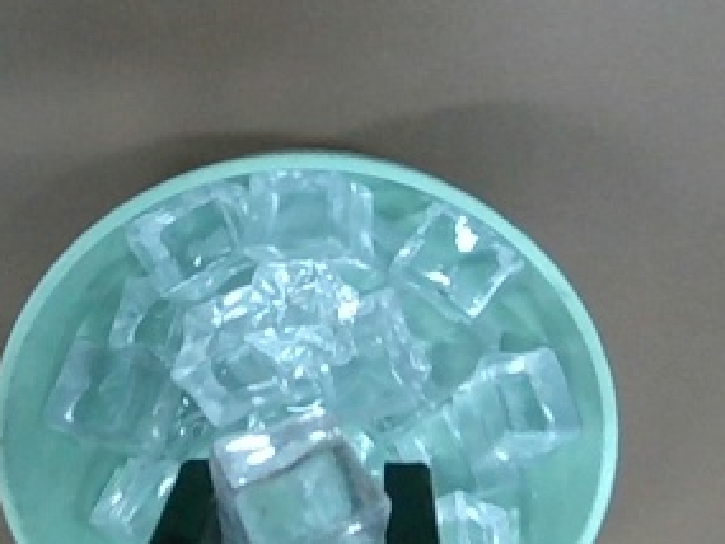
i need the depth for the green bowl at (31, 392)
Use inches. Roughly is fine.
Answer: Roughly 9 inches.
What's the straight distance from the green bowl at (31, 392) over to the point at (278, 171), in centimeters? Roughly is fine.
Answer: About 7 centimeters.
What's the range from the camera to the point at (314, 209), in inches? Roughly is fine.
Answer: The depth is 8 inches.
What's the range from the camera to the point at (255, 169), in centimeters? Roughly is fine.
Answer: Maybe 20 centimeters.
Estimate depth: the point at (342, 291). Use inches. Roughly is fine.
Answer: 9 inches from the camera.
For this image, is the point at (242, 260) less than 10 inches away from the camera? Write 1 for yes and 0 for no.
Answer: 1
